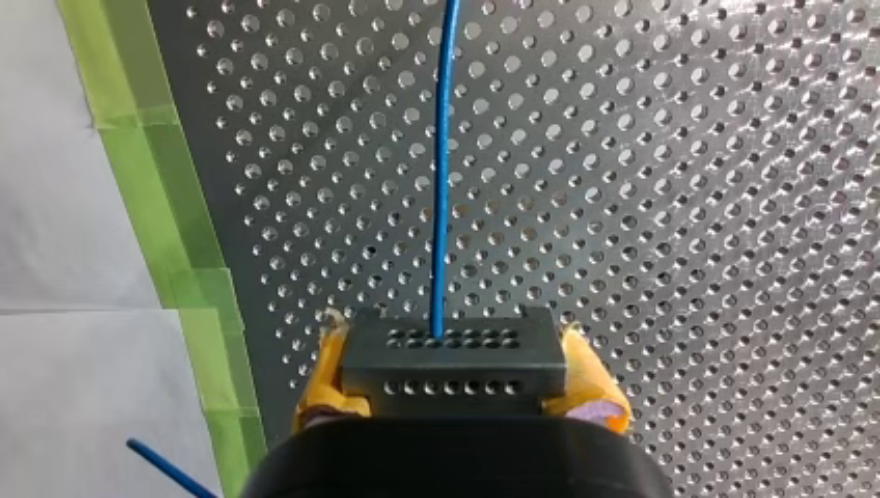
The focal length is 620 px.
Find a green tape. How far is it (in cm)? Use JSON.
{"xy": [111, 34], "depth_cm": 34.9}
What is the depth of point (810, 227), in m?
0.375
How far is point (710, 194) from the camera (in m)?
0.370
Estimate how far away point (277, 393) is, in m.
0.438
